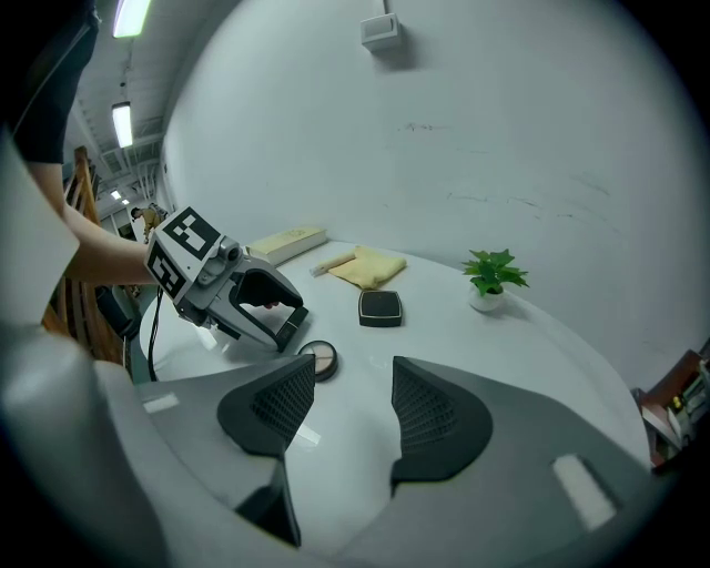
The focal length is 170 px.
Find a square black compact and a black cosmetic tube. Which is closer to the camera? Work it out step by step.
Square black compact: pixel (379, 308), depth ≈ 25.4 cm
Black cosmetic tube: pixel (292, 325), depth ≈ 21.8 cm
Comparison: 21.8 < 25.4
Closer to the camera: black cosmetic tube
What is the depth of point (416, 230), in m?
0.417
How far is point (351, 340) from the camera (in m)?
0.231
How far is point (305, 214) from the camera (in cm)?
57.3
